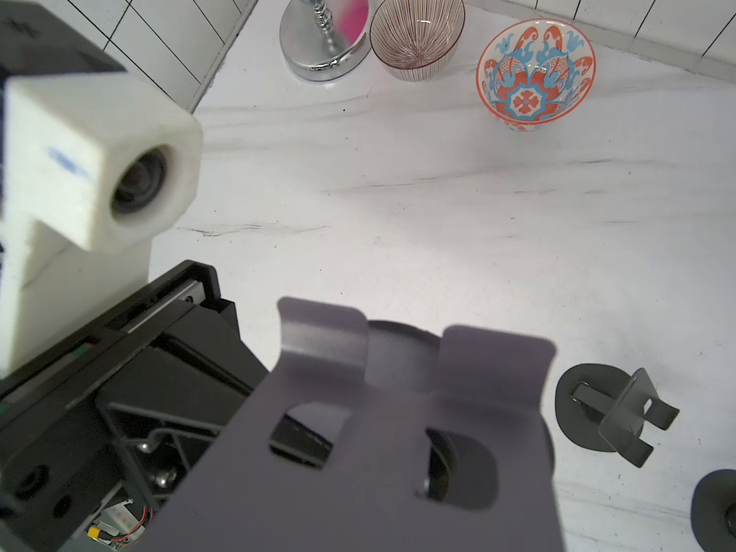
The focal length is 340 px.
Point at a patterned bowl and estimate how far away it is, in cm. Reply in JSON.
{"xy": [537, 64], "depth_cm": 41.3}
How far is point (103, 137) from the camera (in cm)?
6.4
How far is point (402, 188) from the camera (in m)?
0.45
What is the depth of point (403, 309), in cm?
42.1
